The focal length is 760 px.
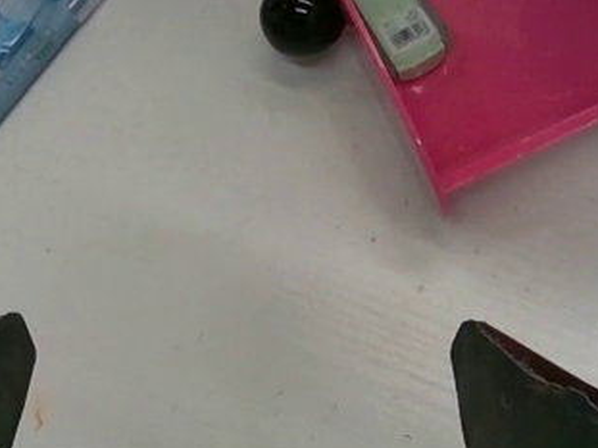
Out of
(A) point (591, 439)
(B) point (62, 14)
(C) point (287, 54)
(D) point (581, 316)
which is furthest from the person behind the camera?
(B) point (62, 14)

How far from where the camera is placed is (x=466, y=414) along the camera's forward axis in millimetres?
144

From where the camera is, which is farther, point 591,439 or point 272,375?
point 272,375

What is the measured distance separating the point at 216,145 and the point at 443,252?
0.310 ft

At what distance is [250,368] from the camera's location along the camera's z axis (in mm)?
261

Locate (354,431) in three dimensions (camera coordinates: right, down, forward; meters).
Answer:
(0.018, 0.069, 0.249)

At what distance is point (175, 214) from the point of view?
0.283 meters

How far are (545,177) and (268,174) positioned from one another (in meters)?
0.098

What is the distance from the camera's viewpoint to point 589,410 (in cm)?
9.8

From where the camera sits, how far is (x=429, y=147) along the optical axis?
26.7 centimetres

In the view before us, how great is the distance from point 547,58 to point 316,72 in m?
0.083

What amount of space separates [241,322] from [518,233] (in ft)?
0.331

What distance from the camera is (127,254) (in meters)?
0.281

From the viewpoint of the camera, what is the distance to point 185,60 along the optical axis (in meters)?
0.302

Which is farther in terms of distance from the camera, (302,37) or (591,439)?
(302,37)

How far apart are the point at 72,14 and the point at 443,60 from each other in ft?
0.495

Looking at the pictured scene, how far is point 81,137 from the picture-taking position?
0.299 meters

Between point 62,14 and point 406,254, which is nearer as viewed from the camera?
point 406,254

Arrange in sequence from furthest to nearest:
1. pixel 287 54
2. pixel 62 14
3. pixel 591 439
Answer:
pixel 62 14 > pixel 287 54 > pixel 591 439

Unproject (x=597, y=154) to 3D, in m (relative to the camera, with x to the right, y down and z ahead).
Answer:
(0.103, -0.024, 0.265)

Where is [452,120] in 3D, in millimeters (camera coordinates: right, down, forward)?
(54, -36, 268)

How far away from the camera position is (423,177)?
0.893 feet

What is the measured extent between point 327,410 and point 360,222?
2.65 inches
